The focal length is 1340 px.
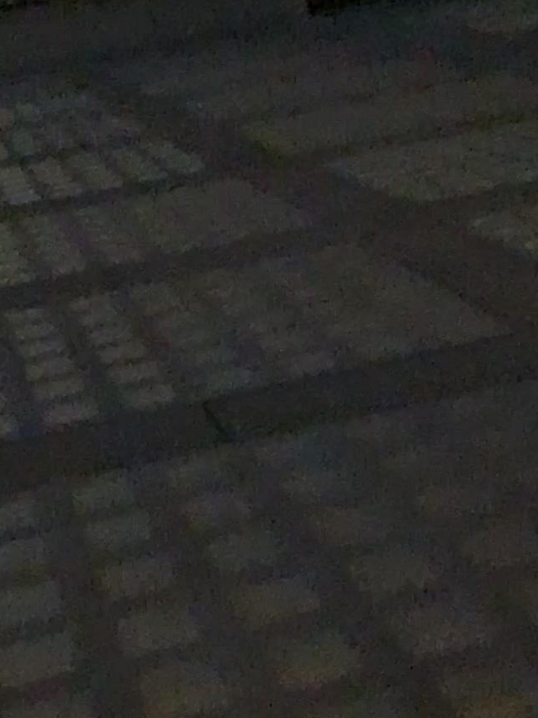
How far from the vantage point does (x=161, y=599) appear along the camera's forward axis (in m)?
3.05

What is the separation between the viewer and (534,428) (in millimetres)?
3762

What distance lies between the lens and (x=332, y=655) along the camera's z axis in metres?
2.73

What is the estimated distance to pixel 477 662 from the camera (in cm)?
264

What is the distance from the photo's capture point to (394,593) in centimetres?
296

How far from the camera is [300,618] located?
289 cm

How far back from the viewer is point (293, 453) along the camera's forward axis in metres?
3.80
